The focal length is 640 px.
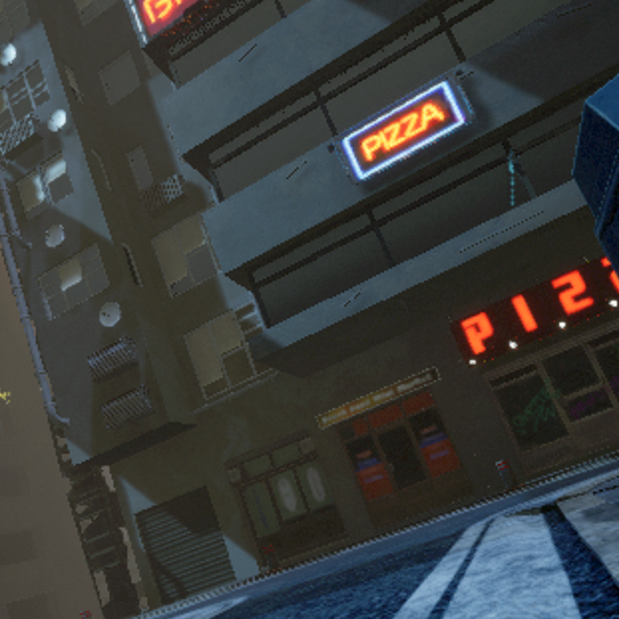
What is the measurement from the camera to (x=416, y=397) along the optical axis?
14.8 meters

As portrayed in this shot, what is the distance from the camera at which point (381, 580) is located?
4.31m

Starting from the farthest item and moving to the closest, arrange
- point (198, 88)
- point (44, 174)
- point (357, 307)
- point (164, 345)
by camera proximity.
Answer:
point (44, 174) → point (164, 345) → point (198, 88) → point (357, 307)

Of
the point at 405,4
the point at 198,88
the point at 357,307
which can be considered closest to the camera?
the point at 357,307

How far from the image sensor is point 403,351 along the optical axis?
15.0 m

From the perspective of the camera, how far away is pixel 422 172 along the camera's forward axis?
41.9 feet

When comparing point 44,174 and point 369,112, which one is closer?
point 369,112

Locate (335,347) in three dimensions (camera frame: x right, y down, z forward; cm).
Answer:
(51, 92, 1400)

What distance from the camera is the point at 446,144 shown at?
495 inches

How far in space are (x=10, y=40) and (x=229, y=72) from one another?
28.8ft

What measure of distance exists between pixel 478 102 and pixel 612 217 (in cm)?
933

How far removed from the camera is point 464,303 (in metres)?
14.6

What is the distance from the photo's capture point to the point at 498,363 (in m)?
14.4

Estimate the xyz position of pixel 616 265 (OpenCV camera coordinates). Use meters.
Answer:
(1.86, -0.23, 4.22)

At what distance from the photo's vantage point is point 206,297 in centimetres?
1685

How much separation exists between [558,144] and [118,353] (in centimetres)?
1023

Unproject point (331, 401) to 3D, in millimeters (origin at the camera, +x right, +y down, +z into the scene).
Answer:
(471, 2277, 15183)

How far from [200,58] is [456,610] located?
1486 centimetres

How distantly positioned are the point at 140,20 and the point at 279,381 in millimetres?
8999

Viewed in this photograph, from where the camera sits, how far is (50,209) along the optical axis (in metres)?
17.2

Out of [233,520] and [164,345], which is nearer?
[233,520]

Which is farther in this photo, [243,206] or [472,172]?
[243,206]

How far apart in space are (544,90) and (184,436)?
10.9m
